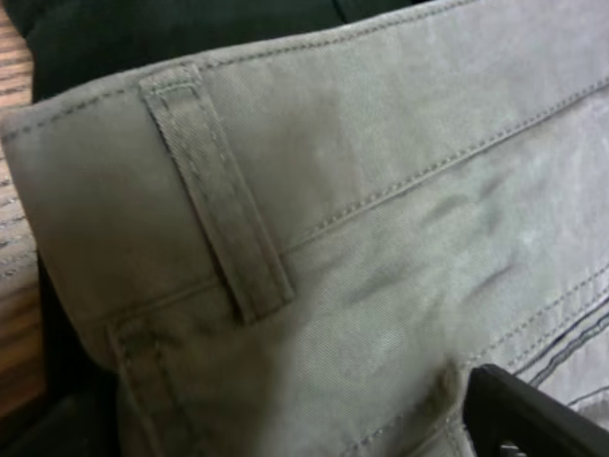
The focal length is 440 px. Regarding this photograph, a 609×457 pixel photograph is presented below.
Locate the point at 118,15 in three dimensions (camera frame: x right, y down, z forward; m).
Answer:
(-0.039, -0.045, 0.089)

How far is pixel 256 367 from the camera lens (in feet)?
0.276

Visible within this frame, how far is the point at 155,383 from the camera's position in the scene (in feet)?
0.261

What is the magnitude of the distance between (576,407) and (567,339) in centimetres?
2.0

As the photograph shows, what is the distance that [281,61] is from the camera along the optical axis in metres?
0.090

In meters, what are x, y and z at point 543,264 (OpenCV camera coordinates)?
(0.063, 0.009, 0.116)

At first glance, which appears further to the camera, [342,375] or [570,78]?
[570,78]

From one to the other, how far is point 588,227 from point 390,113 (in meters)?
0.069

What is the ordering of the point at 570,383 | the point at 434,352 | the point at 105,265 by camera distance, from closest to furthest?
the point at 105,265
the point at 434,352
the point at 570,383

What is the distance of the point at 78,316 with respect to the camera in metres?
0.078

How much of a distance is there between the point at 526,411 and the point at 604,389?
7.5 centimetres

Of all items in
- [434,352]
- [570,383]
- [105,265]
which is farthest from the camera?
[570,383]

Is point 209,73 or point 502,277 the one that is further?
point 502,277

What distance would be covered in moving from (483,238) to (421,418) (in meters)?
0.045

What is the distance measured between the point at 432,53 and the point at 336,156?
0.039m

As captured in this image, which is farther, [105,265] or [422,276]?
[422,276]

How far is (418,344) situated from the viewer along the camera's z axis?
3.87 inches

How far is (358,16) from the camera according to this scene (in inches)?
4.50

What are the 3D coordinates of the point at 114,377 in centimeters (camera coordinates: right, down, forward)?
(-3.5, 2.7, 7.9)

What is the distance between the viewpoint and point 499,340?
0.109 meters

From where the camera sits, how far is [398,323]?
3.82 inches

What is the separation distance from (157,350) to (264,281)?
2.3cm

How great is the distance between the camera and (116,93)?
78 mm
